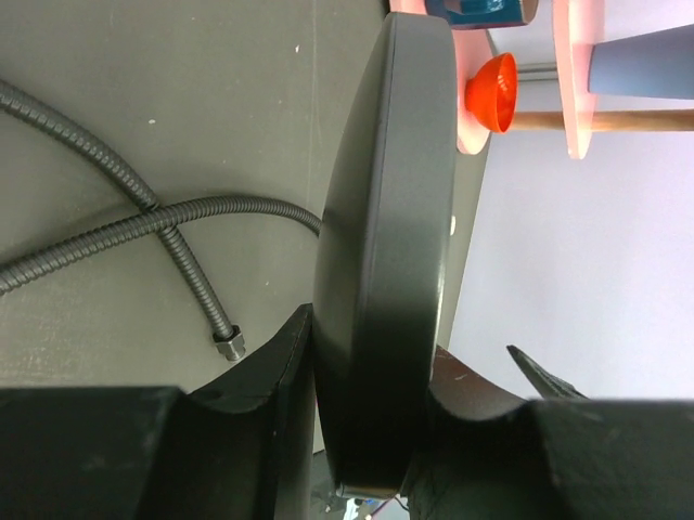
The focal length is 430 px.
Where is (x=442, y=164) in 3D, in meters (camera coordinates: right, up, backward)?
(0.017, 0.018, -0.080)

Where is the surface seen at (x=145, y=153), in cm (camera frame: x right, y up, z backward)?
(-13.4, 7.0, -27.3)

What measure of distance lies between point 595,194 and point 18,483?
36.15 inches

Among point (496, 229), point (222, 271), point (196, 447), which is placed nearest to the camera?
point (196, 447)

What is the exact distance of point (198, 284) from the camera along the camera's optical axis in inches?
12.23

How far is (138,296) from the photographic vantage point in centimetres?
28.5

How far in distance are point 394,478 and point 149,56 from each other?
0.925 feet

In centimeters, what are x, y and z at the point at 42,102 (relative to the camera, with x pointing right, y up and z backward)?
(-16.3, 8.4, -22.1)

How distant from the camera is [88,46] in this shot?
0.770ft

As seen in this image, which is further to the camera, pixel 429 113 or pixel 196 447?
pixel 429 113

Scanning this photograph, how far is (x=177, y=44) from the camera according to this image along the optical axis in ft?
0.912

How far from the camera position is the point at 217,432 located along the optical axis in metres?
0.044

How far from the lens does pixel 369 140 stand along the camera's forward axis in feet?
0.272

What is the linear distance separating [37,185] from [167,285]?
103 millimetres

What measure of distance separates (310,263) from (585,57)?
16.00 inches

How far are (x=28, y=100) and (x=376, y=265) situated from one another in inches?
8.86

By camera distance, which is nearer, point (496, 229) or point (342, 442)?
point (342, 442)

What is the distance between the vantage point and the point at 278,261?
1.297ft

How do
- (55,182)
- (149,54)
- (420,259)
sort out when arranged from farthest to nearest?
(149,54)
(55,182)
(420,259)

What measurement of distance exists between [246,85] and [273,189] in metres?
0.088

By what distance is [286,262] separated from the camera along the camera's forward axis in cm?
40.6

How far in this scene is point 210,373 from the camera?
35.0 cm

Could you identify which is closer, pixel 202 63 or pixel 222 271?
pixel 202 63
